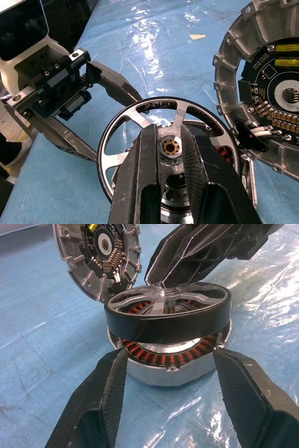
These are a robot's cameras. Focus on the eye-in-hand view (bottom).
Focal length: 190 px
Input: Depth reading at the spoked rotor located at x=167, y=320?
A: 13.2 cm B: 9.0 cm
Output: B: 9.0 cm
Input: The surface at x=278, y=343: more than 8.3 cm from the lens or not?
A: Yes B: No
Output: A: Yes
Input: I'd like to know which is nearer the camera: the surface at x=72, y=273 or the surface at x=55, y=330.
A: the surface at x=55, y=330 B: the surface at x=72, y=273
Output: B: the surface at x=72, y=273
Input: At what distance from the camera does the motor housing located at x=168, y=364 appear?
A: 3.4 cm B: 8.0 cm C: 5.2 cm D: 12.2 cm
Output: D: 12.2 cm
Input: Determine whether the surface at x=81, y=279 is positioned at a distance of less than 23 cm from the camera.
A: Yes B: No
Output: A: Yes
Input: Give the 3D distance separating the motor housing located at x=168, y=364 and the spoked rotor located at x=167, y=320.
A: 4.1 cm B: 8.0 cm
Output: A: 4.1 cm
